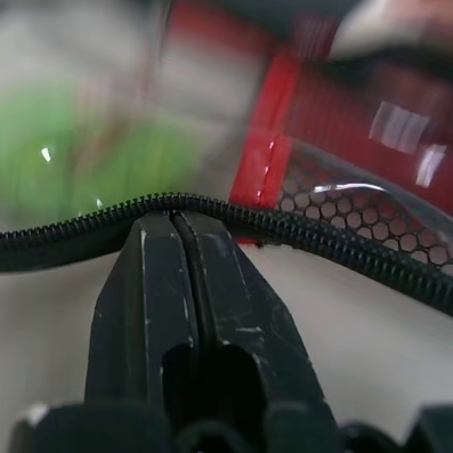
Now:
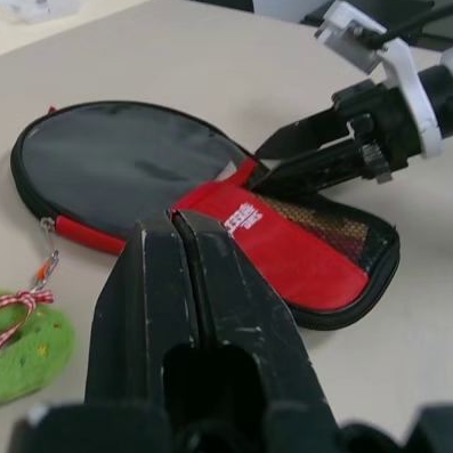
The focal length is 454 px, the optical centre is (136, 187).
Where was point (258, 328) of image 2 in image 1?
on the gripper
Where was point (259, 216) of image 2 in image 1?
moved
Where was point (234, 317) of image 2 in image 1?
on the gripper
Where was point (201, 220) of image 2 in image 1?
on the gripper
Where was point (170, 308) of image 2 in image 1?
on the gripper
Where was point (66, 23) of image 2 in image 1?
out of view
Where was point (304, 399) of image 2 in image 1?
on the gripper
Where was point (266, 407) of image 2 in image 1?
on the gripper
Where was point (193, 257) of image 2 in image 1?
on the gripper
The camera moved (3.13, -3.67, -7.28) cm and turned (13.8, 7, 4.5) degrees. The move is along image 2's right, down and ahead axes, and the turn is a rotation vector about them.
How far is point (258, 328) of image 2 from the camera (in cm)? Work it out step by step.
Match in image 1: it moves with the camera, so can't triangulate
Depth ~ 6.2 cm
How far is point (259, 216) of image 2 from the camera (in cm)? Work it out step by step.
Match in image 1: it moved, so can't triangulate
Depth ~ 28.9 cm
